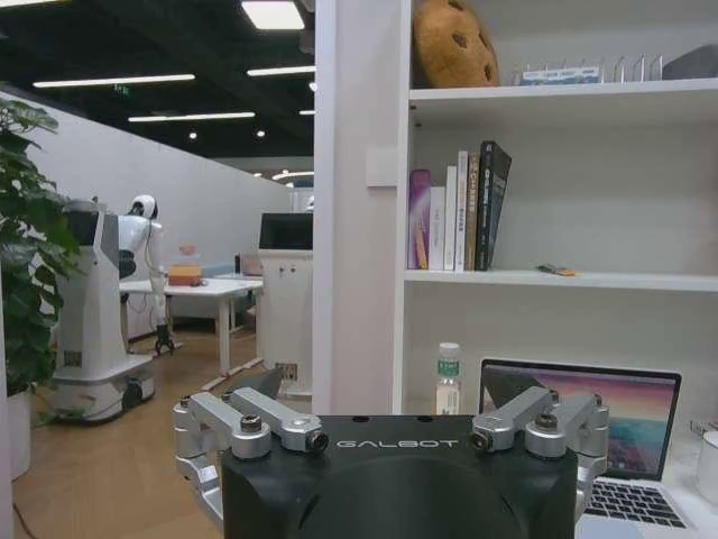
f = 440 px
How far is the bottle seen at [449, 377] away from the laptop seen at [640, 427]? Measure in millimeters.
=> 320 millimeters
Which is at a greater distance from the camera, the bottle seen at [449, 377] or the laptop seen at [640, 427]?
=> The bottle
Camera-to-point at [211, 149] range? Measure in millimeters.
=> 6499 millimeters
I want to know how far the point at [439, 64] is from the camera. Measure in millimeters.
=> 829 millimeters
depth of the point at [184, 318]
Measure in millimeters.
=> 5329 millimeters
Estimate the distance between the camera and the point at [536, 200]. Measure in millimeters.
=> 1031 millimeters
Does the point at [111, 489] lie farther from the camera than the point at [441, 233]? (yes/no)
=> Yes
